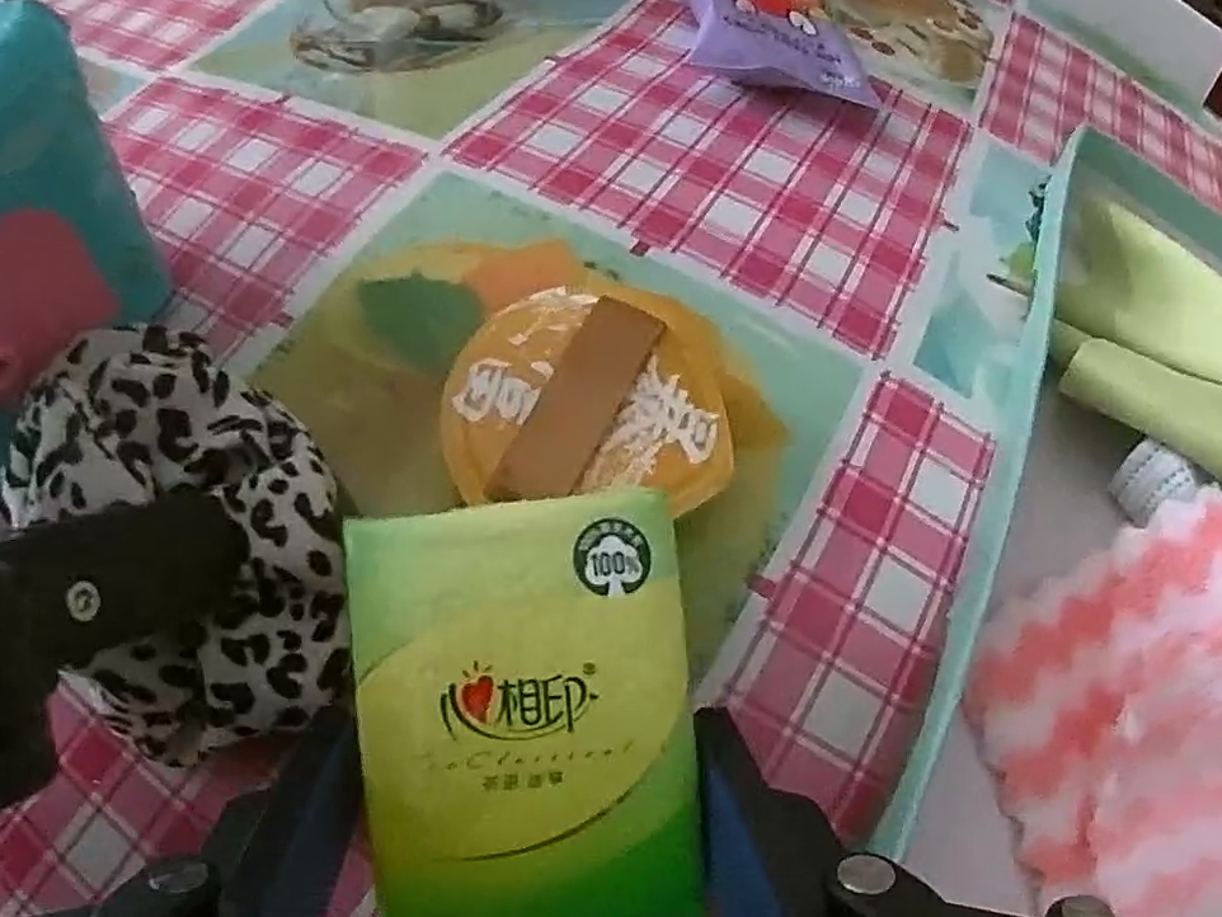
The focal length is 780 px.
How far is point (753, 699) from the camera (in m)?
0.129
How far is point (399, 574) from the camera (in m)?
0.105
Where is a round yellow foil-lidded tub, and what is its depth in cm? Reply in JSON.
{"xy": [584, 399], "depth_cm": 13.2}
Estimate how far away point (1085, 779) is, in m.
0.106
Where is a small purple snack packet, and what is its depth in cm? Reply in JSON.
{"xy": [771, 31], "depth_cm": 19.4}
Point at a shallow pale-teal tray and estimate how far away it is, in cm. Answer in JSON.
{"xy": [1029, 334], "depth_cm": 13.5}
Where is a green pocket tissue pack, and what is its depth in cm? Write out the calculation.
Location: (534, 729)
Opposite edges: (358, 737), (690, 708)
Apparent span = √((690 − 358)² + (737 − 708)²) = 333 px
True span ≈ 4.4 cm
Depth = focal length × true span / apparent span = 780 × 4.4 / 333 = 10.3 cm
